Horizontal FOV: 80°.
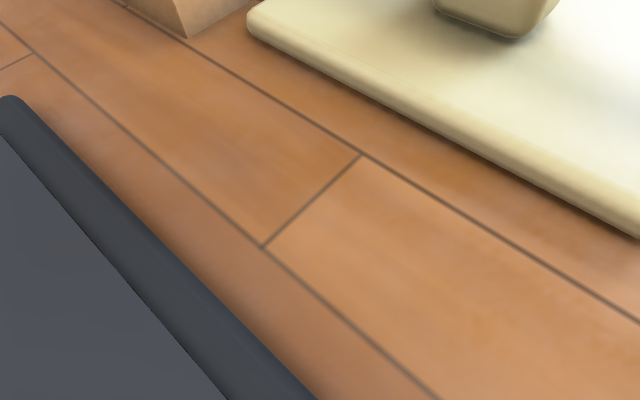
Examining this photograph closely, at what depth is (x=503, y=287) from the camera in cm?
19.5

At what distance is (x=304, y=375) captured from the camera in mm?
177

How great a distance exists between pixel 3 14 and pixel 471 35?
0.439 m

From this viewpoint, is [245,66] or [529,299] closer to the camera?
[529,299]

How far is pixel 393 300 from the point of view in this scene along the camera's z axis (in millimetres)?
194

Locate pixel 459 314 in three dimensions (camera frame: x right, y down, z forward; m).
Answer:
(0.068, 0.056, 0.188)

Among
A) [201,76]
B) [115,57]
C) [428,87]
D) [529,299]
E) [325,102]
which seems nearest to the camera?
[529,299]

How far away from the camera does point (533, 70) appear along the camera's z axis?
0.816 feet

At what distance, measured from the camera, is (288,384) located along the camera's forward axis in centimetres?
16.0

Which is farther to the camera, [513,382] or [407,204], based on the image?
[407,204]

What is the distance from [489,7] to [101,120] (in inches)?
11.15

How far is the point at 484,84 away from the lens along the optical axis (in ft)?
0.801

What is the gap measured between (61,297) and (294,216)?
122 mm

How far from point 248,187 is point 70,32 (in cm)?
26.2

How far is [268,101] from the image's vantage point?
0.284 metres

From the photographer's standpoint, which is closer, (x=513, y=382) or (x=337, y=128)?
(x=513, y=382)

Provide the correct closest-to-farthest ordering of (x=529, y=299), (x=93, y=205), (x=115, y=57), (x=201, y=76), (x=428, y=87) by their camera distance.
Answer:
(x=529, y=299) → (x=93, y=205) → (x=428, y=87) → (x=201, y=76) → (x=115, y=57)

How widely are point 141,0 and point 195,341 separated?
319mm

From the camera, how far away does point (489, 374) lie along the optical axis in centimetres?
17.3

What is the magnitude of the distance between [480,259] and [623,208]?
7.4cm

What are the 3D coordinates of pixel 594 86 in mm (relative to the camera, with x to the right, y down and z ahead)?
(169, -70, 237)

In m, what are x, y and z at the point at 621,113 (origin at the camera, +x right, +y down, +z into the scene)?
(0.175, -0.050, 0.223)

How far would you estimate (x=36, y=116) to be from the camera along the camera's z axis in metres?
0.269
